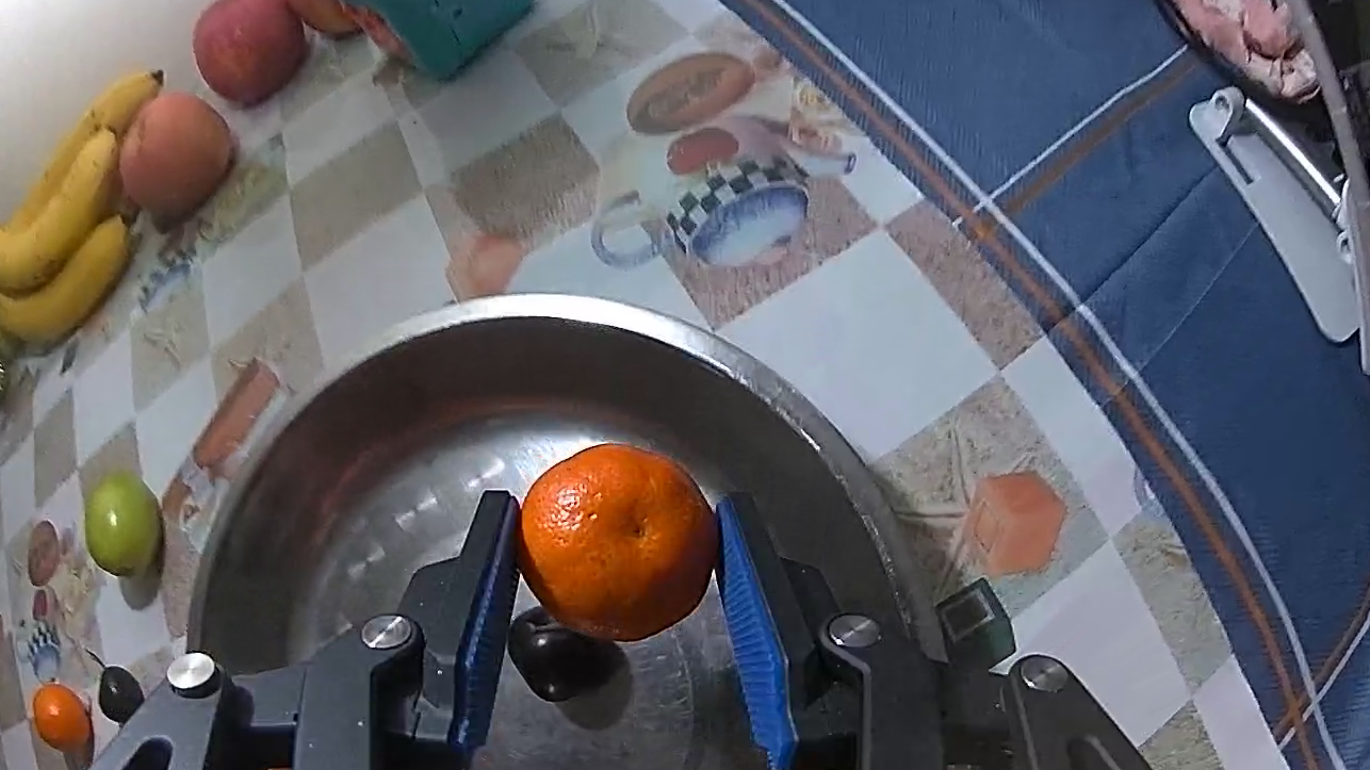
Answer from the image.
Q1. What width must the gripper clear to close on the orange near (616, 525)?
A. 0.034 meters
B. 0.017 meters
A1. A.

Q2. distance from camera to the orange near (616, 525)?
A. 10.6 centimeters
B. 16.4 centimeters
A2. A.

